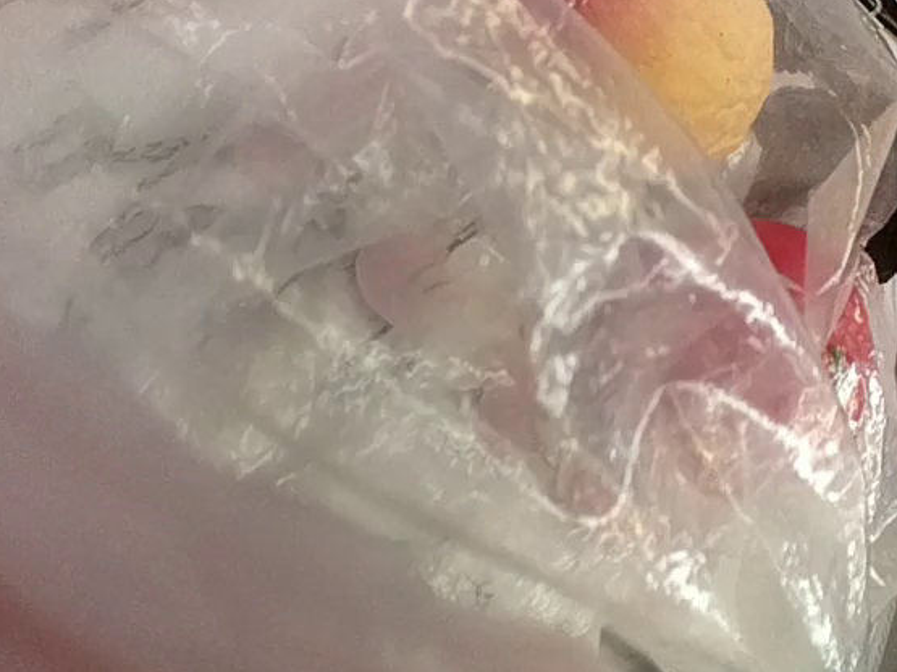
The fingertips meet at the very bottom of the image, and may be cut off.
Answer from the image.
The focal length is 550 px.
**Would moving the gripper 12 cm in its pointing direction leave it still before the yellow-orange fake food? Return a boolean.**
false

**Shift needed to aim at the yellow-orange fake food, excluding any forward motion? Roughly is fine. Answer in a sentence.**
Go 4 cm right and 11 cm up.

